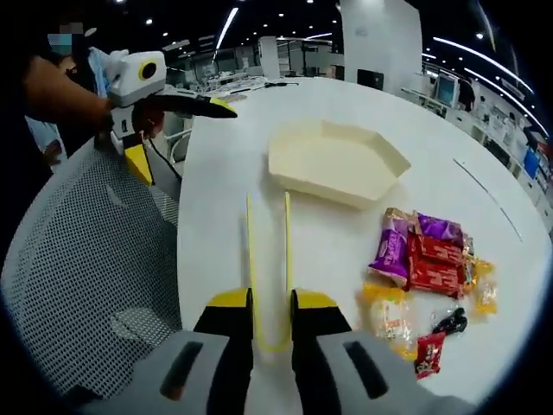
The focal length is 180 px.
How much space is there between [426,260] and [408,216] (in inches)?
2.20

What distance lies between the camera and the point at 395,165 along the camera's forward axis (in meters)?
0.222

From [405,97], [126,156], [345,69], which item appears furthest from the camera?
[345,69]

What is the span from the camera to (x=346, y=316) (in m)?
0.118

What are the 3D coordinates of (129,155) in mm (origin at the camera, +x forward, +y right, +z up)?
(131, -141, 53)

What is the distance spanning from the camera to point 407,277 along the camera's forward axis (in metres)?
0.118

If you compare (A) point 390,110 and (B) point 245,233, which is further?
(A) point 390,110

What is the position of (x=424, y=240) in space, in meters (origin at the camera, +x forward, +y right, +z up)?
(0.137, 0.155, -0.032)

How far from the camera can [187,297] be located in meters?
0.140

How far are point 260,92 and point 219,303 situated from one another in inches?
38.88

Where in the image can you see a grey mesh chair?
(77,259)

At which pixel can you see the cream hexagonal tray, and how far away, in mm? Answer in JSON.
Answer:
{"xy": [333, 160], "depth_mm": 258}

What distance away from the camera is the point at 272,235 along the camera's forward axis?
182 mm

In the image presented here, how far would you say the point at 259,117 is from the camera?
0.461 meters

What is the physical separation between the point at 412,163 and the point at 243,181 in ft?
0.976

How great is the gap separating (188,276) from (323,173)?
0.206 meters

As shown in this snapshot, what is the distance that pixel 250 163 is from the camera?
282 mm

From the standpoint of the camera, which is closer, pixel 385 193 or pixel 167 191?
pixel 385 193

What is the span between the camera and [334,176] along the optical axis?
9.06 inches
